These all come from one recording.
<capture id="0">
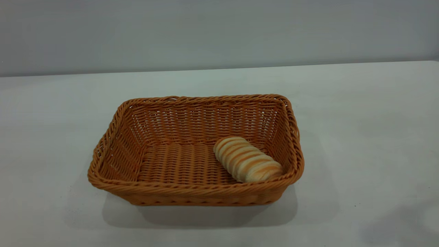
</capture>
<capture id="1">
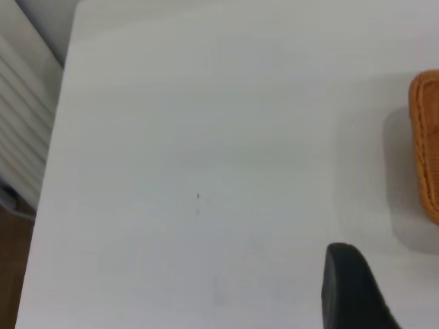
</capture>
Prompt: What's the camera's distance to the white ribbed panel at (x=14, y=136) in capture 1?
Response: It's roughly 100.1 cm from the lens.

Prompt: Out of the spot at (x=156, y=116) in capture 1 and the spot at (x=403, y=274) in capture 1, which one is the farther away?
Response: The spot at (x=156, y=116) in capture 1 lies farther out.

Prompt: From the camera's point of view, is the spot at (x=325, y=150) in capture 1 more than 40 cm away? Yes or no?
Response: Yes.

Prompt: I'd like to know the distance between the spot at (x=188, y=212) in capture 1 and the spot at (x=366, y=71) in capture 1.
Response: My estimate is 32.4 cm.

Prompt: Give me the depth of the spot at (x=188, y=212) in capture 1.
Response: It's about 59.5 cm away.

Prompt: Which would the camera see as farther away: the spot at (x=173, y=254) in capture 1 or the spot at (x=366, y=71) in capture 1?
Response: The spot at (x=366, y=71) in capture 1 is more distant.

